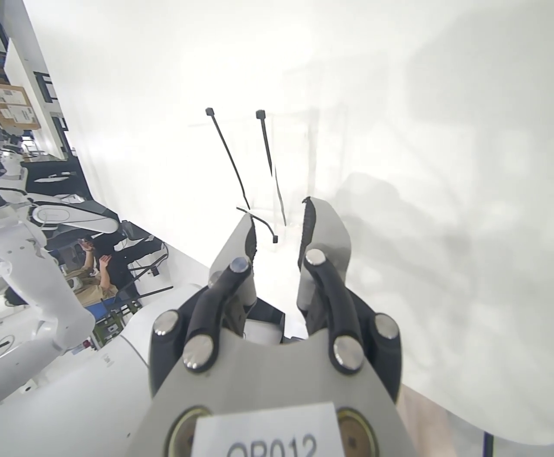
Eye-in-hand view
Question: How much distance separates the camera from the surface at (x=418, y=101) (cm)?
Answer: 10.5

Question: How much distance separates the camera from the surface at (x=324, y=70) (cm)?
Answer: 12.8

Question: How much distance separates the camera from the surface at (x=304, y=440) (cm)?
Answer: 4.3

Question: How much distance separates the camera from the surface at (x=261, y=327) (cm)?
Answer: 68.4

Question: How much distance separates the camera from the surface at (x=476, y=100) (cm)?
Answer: 9.2

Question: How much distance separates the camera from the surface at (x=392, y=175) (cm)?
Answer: 12.2

